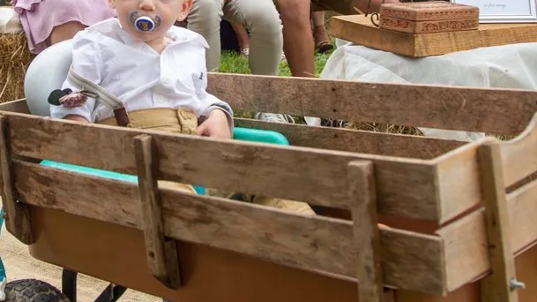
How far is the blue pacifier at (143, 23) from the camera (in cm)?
248.2
